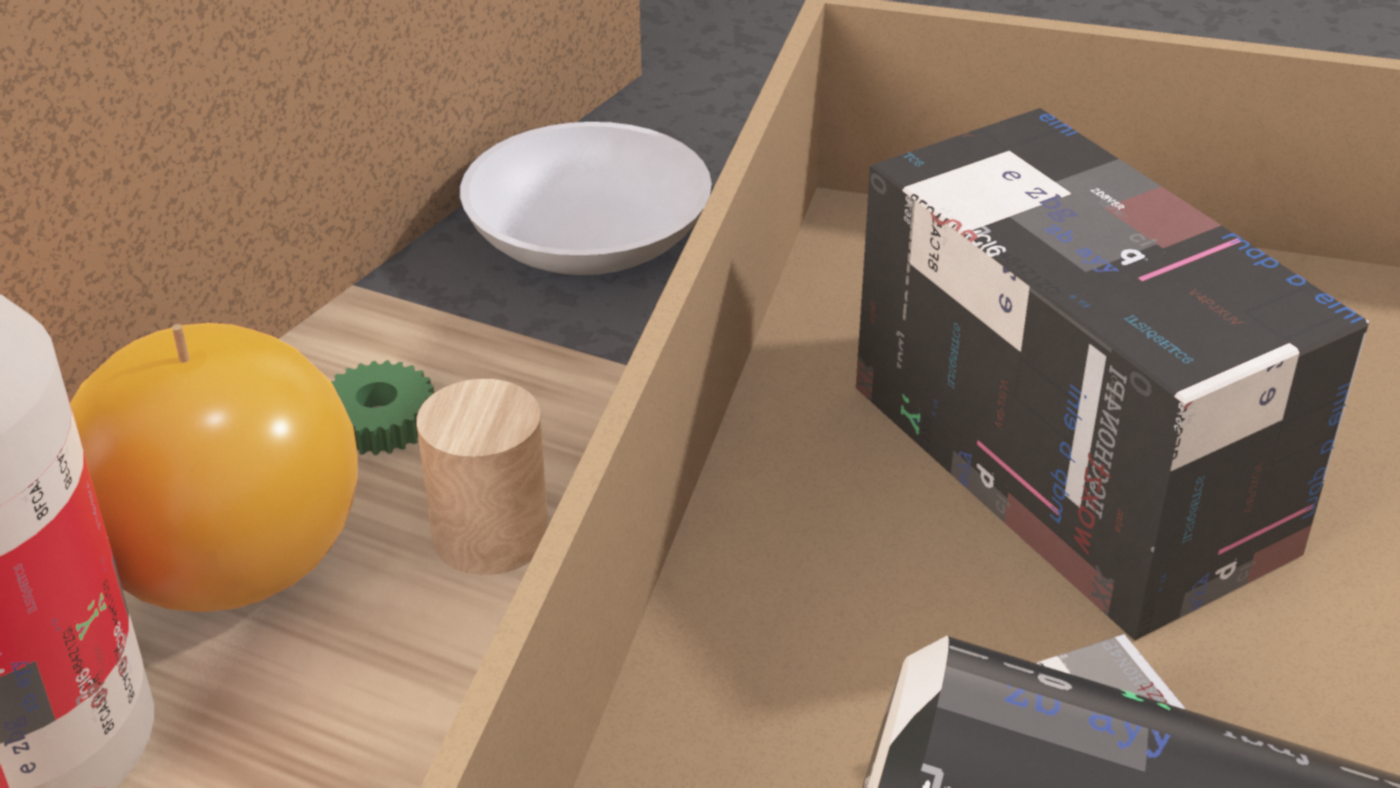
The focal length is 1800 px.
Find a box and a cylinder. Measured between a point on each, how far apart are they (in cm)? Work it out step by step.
Box: pixel (1101, 364), depth: about 44.2 cm
Cylinder: pixel (483, 475), depth: about 47.2 cm
Gap in the image plane: about 15.8 cm
Depth gap = 47.2 - 44.2 = 3.0 cm
Total distance = sqrt(gap in the image plane^2 + depth gap^2) = sqrt(15.8^2 + 3.0^2) = 16.1 cm
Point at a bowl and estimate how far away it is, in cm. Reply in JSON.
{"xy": [586, 196], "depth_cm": 64.2}
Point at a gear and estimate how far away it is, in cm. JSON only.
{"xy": [388, 393], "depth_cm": 54.9}
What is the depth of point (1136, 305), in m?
0.449
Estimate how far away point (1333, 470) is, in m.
0.523
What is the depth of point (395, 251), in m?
0.618
